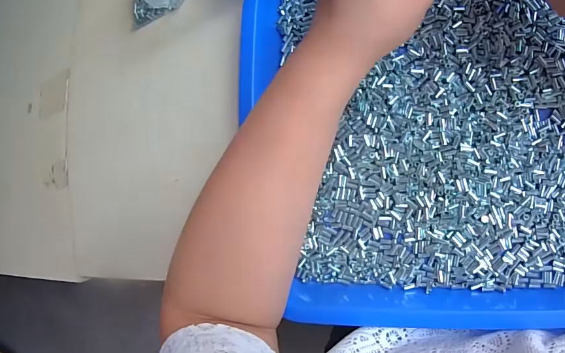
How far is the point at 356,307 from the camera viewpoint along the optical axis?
0.306 meters

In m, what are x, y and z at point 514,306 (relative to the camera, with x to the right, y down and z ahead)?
(0.174, 0.097, 0.258)

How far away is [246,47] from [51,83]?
35.2 centimetres

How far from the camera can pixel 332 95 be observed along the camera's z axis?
0.786 ft

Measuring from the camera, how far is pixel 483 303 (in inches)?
10.50

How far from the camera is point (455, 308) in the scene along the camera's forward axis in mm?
275

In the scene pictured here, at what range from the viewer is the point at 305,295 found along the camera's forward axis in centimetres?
32.6

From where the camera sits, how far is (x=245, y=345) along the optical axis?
0.809 feet

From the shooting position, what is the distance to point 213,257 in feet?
0.834

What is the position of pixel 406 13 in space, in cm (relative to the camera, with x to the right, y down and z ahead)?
(6.6, -9.6, 21.2)

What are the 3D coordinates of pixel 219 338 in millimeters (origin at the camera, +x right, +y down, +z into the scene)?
(-44, 101, 243)

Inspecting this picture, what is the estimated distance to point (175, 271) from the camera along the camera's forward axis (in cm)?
26.9

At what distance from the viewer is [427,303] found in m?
0.283
